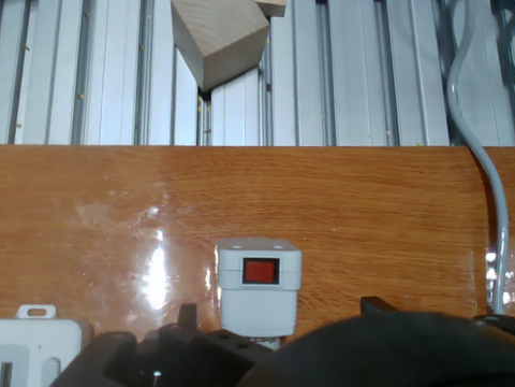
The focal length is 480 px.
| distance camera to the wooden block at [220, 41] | 315 mm |
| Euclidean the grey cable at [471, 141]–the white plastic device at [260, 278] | 202 mm |
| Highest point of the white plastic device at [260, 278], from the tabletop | 81 mm |
